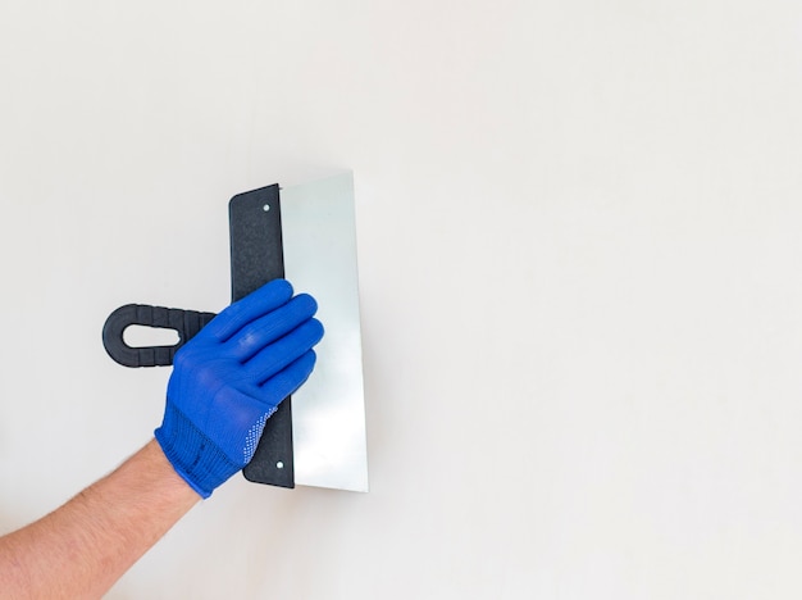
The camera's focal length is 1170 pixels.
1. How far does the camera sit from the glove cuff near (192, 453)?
around 106.9 cm
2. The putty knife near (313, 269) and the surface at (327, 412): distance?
around 13.8 cm
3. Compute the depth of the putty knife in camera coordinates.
around 112.9 cm
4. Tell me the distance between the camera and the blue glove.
around 105.4 cm
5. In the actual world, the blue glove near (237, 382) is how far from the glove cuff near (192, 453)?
around 8.0 cm
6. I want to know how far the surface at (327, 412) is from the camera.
around 113.4 cm
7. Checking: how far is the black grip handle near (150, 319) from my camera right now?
around 106.3 cm
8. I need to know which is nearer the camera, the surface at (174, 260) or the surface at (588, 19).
the surface at (588, 19)
